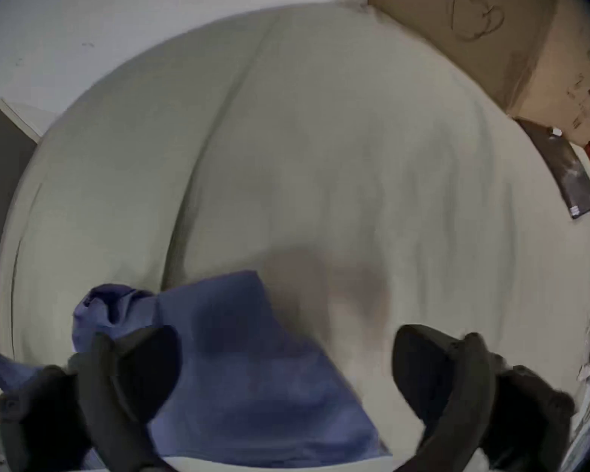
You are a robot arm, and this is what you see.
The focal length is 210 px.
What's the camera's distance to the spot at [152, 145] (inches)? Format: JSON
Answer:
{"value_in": 7.1}
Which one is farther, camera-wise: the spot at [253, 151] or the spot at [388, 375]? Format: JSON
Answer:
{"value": "spot at [253, 151]"}
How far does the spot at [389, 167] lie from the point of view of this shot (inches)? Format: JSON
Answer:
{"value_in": 5.7}
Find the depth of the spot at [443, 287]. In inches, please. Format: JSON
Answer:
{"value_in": 4.4}
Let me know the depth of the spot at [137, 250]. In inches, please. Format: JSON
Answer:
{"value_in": 5.5}
